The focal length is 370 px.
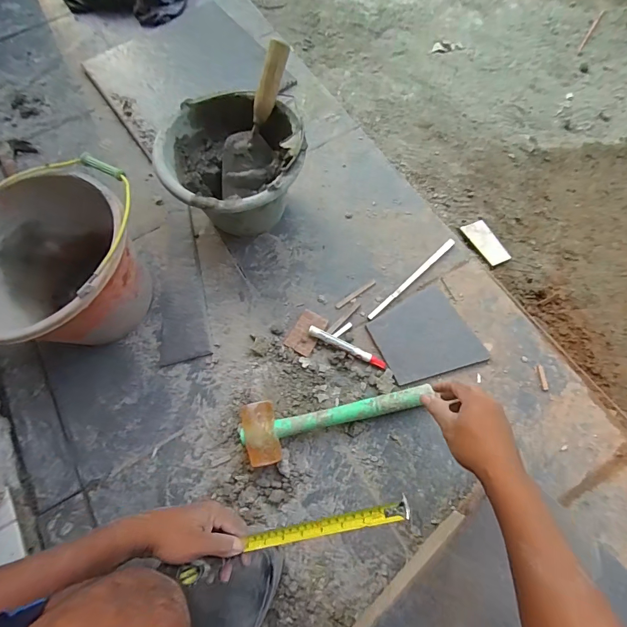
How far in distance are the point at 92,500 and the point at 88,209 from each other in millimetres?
533

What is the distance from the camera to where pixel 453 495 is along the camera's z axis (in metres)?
0.564

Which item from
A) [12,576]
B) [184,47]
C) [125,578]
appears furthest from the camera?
[184,47]

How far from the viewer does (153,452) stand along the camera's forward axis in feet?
1.998

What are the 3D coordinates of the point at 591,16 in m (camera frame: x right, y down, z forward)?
(0.939, -1.003, 1.234)

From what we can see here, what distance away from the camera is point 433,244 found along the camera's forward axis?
715 millimetres

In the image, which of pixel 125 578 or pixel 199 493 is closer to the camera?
pixel 125 578

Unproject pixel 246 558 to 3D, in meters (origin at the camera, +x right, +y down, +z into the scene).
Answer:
(-0.081, 0.295, 0.441)

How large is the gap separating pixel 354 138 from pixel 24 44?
3.135 ft

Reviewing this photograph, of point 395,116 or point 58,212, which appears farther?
point 395,116

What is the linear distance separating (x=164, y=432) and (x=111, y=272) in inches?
11.09

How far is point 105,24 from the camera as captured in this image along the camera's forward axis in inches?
40.08

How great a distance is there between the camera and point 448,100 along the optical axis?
37.98 inches

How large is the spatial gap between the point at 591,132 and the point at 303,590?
4.104 ft

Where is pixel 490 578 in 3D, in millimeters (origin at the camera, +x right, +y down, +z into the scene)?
(224, 335, 461)

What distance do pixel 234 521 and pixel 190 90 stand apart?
957 mm

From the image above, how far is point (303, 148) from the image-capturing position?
0.617 metres

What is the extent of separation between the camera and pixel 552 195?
0.868m

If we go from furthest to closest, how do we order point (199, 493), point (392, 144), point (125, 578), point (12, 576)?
point (392, 144)
point (199, 493)
point (12, 576)
point (125, 578)

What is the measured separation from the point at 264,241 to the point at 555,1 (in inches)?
56.69

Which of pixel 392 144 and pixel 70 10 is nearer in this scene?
pixel 392 144

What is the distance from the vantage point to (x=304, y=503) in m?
0.570

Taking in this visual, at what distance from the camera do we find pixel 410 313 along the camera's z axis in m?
0.668
